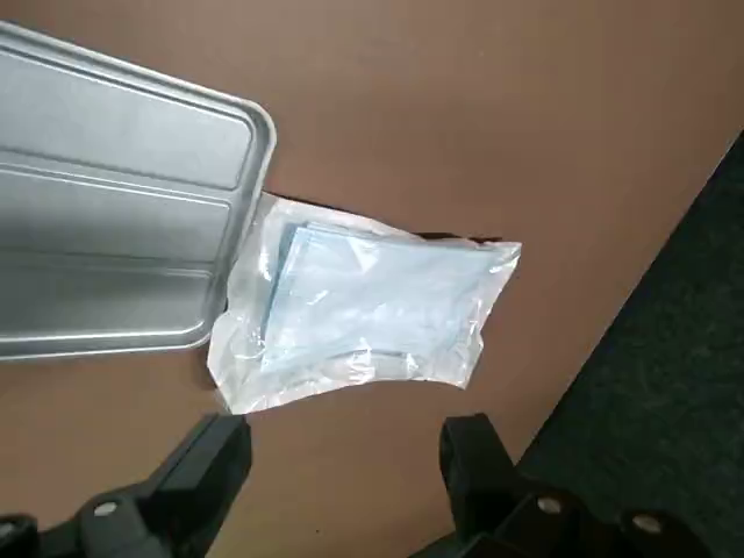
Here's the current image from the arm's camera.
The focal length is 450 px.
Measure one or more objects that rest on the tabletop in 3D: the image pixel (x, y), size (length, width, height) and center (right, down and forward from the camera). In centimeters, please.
clear plastic mask package: [321, 300], [22.5, 13.1, 3.6], [0.7, 2.2, 32.4] cm

